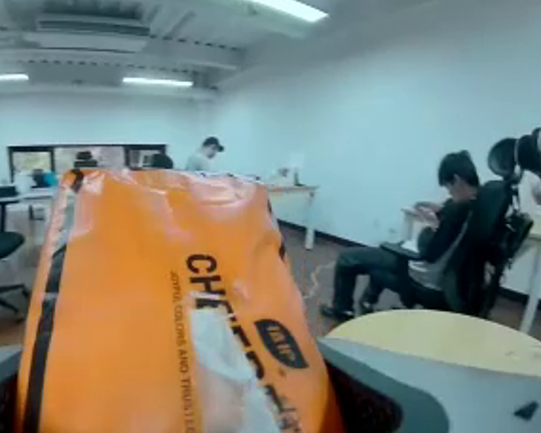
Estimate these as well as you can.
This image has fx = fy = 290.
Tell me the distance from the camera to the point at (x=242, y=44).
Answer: Roughly 4.13 meters from the viewpoint.
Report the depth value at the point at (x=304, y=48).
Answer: The depth is 3.53 meters.
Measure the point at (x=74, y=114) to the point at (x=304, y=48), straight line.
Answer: That's roughly 3.99 meters.
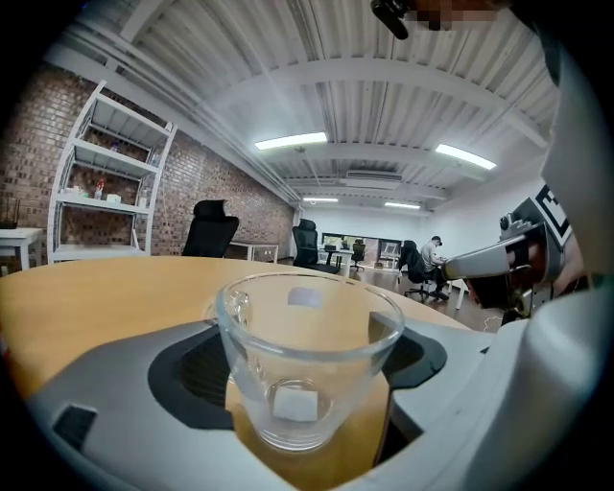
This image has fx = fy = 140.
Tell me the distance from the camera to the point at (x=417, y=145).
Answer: Roughly 1.99 meters from the viewpoint.
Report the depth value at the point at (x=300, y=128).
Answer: The depth is 2.20 meters.
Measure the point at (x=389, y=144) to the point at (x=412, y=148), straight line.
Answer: That's roughly 0.46 meters.
